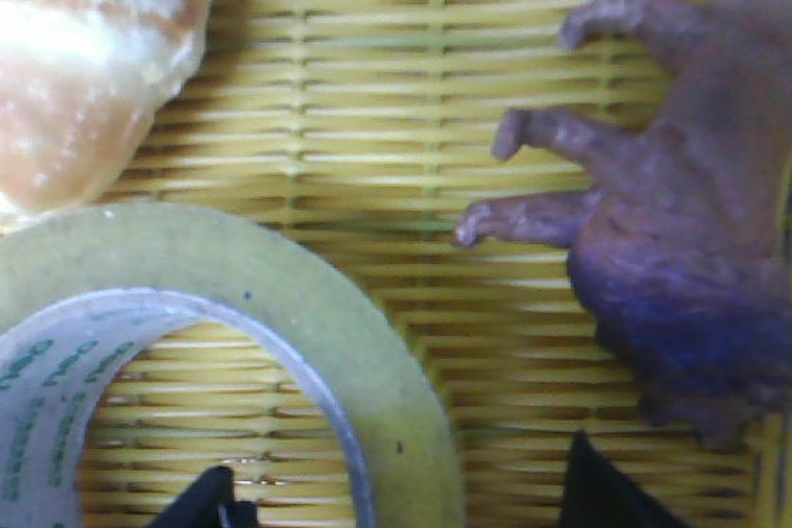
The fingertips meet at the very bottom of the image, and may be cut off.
Query: Left or right of the claw is the yellow basket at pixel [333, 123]?
Result: Left.
Query: Left or right of the claw is the bread roll at pixel [58, 84]?
Result: Left.
Query: Left or right of the claw is the tape?
Result: Left.
Query: How far in front of the end effector tip, along its axis, is the yellow basket in inches?
Result: Approximately 2.9 inches.
Query: Please estimate how far the bread roll at pixel [58, 84] lies ahead of the gripper tips along its pointing axis. [inches]
Result: Approximately 1.5 inches.
